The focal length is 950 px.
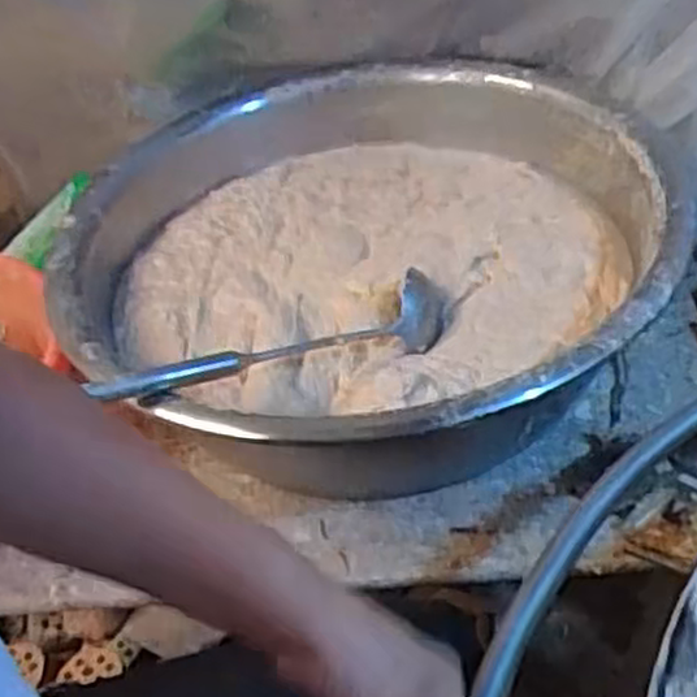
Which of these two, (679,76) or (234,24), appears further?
(234,24)

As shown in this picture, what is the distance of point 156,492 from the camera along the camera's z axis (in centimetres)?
44.7

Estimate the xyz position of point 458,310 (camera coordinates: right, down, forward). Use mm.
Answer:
(105, -36, 904)

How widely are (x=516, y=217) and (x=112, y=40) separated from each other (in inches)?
20.24

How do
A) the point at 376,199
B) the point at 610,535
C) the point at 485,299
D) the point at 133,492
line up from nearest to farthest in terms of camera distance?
the point at 133,492 < the point at 610,535 < the point at 485,299 < the point at 376,199

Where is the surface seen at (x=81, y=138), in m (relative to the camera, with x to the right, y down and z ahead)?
(-0.334, -0.262, 1.202)

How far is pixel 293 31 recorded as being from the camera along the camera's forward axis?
3.655ft

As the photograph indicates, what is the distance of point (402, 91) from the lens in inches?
45.20

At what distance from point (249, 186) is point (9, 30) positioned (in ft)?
1.103

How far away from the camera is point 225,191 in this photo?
43.36 inches

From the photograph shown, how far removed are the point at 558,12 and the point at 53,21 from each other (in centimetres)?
57.4

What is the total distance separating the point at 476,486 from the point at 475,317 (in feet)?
0.521

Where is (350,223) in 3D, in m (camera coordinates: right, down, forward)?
(0.002, -0.139, 1.059)

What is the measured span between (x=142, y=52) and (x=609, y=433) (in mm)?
680

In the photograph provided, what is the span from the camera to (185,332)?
3.066 ft

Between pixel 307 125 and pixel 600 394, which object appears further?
pixel 307 125

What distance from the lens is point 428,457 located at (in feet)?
2.776

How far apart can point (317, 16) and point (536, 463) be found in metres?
0.578

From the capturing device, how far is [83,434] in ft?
1.479

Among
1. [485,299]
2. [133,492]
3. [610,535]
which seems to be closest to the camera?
[133,492]

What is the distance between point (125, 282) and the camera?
1032 mm

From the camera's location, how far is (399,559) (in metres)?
0.817

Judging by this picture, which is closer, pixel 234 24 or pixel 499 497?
pixel 499 497
